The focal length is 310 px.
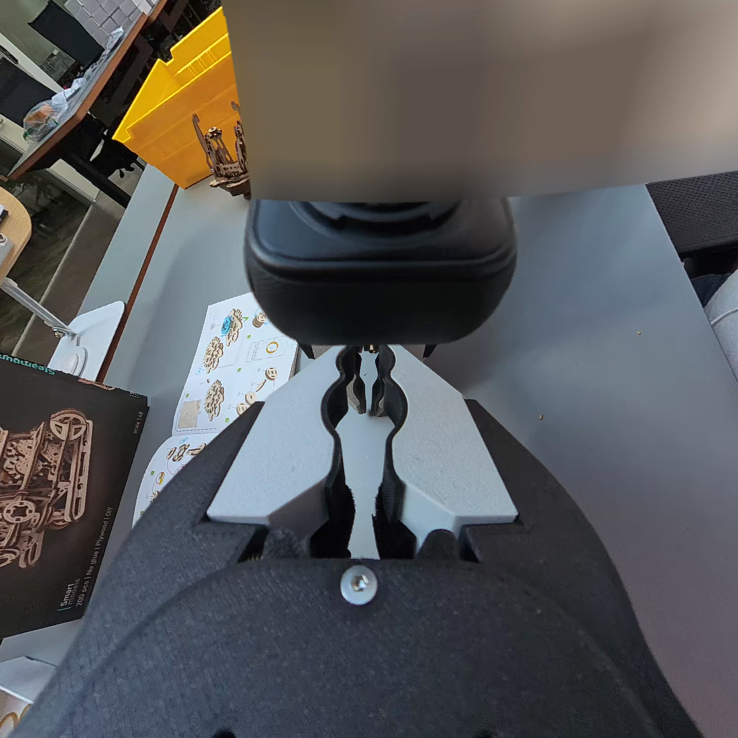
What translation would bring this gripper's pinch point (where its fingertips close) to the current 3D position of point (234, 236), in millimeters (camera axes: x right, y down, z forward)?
(-174, -157, 248)

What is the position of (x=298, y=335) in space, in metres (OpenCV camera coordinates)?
(-0.014, -0.006, 0.060)

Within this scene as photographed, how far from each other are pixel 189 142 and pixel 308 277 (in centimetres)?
57.5

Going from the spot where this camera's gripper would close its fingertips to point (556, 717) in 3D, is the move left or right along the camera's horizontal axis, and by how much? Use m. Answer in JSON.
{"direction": "right", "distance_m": 0.024}

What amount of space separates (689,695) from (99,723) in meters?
0.192

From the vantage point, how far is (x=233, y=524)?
0.064m

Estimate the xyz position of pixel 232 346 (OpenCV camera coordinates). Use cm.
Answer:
(-13.9, -2.2, 31.5)

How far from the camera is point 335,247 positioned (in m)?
0.048

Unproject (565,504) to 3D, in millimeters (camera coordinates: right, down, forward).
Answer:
(42, 29, 66)

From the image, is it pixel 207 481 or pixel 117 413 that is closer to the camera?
pixel 207 481

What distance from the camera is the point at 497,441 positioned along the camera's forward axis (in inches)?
3.18

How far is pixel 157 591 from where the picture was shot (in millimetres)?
53

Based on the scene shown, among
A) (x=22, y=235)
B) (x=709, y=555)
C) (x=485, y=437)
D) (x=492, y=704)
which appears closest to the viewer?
(x=492, y=704)

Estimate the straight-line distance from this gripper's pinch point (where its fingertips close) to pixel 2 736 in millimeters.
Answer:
446

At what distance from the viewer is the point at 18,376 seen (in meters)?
0.250

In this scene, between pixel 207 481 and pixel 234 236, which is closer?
pixel 207 481

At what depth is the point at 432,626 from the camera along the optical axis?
0.149 feet

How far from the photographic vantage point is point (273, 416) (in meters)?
0.090

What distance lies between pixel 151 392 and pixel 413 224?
1.301 ft

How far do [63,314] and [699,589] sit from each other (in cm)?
396.0

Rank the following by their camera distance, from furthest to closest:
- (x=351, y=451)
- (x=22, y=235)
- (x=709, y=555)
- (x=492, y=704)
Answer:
(x=22, y=235) > (x=351, y=451) > (x=709, y=555) > (x=492, y=704)

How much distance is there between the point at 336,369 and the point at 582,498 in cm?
14.0

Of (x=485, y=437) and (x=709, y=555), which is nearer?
(x=485, y=437)

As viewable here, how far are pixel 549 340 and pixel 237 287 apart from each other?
1.037ft

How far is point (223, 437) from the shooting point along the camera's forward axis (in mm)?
83

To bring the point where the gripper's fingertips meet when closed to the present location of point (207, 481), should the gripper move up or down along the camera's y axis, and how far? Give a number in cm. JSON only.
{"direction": "down", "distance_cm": 4.0}

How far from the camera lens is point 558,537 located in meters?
0.060
